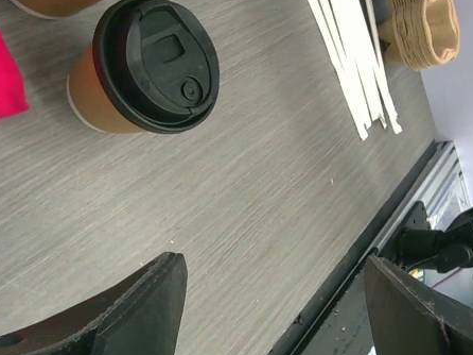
jaw tips to the black lid @ (156,62) forward along the approach axis - 15 cm
L/R of the black lid @ (156,62) w.r.t. gripper - left
